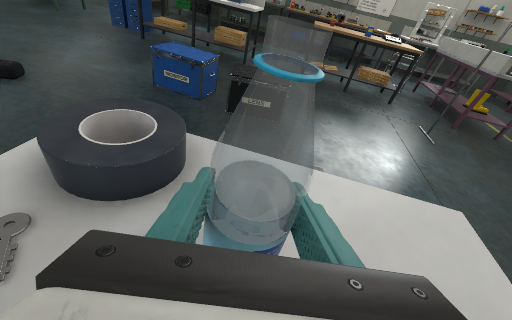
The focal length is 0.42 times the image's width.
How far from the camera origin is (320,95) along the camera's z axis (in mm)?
3645

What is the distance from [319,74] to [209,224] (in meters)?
0.104

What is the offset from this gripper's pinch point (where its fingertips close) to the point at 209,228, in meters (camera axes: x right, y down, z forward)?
(-0.025, 0.020, -0.042)

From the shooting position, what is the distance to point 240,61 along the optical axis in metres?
4.263

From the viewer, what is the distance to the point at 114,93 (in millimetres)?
2389

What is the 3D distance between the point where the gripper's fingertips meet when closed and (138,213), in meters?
0.136

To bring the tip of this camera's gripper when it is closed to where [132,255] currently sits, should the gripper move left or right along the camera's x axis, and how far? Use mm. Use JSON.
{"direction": "left", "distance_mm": 29}

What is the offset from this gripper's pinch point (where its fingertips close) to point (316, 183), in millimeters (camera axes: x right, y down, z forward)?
(94, 12, 153)

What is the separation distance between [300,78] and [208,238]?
114 mm

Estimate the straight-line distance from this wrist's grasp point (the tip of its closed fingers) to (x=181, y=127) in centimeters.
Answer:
15.6

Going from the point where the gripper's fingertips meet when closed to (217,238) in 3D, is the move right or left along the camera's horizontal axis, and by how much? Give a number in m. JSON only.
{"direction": "left", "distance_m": 0.019}

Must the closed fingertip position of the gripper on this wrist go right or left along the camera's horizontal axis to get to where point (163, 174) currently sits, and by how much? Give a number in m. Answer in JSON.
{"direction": "left", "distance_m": 0.101}

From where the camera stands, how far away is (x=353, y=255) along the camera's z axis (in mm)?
100

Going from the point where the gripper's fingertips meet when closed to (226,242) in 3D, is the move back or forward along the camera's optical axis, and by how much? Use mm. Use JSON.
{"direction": "back", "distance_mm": 51}

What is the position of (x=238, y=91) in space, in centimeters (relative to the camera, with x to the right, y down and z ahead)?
(-18.2, -71.4, 237.4)

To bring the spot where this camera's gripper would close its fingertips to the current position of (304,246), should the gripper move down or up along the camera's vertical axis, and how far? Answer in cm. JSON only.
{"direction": "down", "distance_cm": 2.4}

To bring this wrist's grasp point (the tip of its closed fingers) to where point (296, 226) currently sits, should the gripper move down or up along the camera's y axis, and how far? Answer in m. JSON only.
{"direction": "down", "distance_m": 0.019}

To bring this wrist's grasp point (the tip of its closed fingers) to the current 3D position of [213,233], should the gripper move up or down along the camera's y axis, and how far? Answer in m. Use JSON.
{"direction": "down", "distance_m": 0.022}

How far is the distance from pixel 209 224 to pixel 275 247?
0.043m

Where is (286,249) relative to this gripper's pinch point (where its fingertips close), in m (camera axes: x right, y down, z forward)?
(0.037, 0.072, 0.057)
